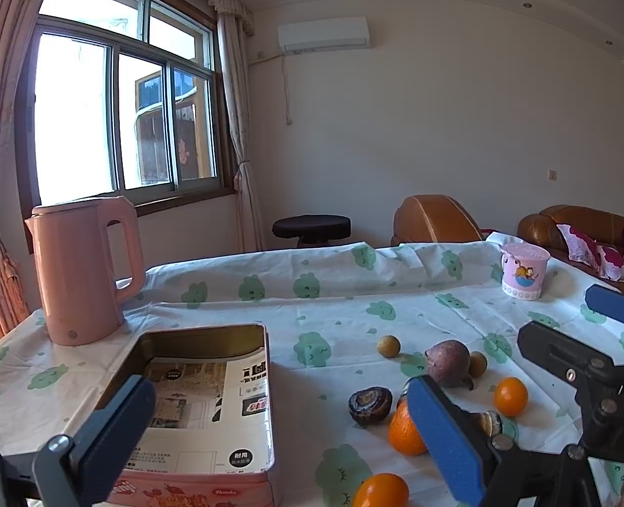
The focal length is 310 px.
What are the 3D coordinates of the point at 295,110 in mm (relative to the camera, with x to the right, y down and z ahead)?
(-120, -1280, 2513)

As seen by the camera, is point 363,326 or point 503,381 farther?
point 363,326

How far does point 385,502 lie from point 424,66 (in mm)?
2906

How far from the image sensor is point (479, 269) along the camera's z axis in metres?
0.548

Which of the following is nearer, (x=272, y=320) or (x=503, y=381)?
(x=503, y=381)

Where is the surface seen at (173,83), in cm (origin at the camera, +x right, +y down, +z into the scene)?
(-87.7, -117.9, 166.7)

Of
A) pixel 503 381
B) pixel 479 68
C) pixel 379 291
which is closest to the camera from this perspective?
pixel 503 381

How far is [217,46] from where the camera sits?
2.083 metres

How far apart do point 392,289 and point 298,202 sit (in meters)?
2.261

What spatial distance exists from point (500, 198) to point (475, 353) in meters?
2.646

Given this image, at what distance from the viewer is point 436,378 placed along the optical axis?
10.36 inches

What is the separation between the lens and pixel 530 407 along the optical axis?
0.217 meters

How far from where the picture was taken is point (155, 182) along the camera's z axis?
1.661 meters

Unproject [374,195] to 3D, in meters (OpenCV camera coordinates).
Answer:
(0.541, -0.505, 2.589)

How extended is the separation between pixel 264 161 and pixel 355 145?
81.5 cm

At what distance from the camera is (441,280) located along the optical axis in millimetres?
528

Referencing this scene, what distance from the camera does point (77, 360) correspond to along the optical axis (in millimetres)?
306

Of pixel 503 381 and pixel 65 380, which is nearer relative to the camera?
pixel 503 381

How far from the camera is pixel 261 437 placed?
8.49 inches

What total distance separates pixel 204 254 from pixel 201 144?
901mm

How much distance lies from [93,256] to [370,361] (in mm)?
409

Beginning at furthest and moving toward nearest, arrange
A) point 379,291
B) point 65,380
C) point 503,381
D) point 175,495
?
point 379,291 > point 65,380 > point 503,381 > point 175,495

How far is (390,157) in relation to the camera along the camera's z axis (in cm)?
247.9
